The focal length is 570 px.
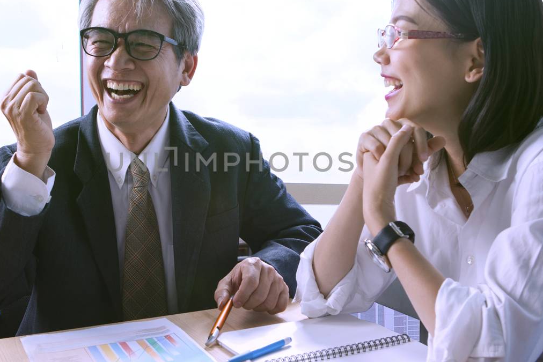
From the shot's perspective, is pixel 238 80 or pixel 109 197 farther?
pixel 238 80

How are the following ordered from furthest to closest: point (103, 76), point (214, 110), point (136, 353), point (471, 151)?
point (214, 110)
point (103, 76)
point (471, 151)
point (136, 353)

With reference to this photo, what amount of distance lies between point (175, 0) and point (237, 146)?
0.47 meters

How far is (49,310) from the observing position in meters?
1.38

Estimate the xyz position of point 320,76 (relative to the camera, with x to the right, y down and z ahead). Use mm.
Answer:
(245, -528, 2857)

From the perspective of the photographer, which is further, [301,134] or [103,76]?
[301,134]

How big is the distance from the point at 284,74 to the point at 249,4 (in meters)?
0.37

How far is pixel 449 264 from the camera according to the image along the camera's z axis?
1282 millimetres

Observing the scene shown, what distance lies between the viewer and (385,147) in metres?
1.20

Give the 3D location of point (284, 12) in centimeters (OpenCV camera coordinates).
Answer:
(6, -83, 275)

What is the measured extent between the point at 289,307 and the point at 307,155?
1.59 m

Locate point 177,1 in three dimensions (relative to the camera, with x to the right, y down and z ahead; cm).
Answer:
(-26, -50, 155)

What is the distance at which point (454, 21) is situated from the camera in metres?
1.21

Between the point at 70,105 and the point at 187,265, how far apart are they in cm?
128

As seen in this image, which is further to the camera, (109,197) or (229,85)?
(229,85)

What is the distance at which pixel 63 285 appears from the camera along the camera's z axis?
4.48 ft

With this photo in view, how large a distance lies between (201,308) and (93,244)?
1.09 ft

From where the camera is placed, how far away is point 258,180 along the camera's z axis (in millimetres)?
1729

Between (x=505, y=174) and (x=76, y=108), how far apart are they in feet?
6.12

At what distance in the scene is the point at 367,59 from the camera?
297cm

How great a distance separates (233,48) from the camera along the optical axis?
265cm

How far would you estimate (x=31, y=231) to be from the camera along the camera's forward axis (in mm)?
1200

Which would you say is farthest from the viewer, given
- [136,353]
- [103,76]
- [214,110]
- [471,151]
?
[214,110]
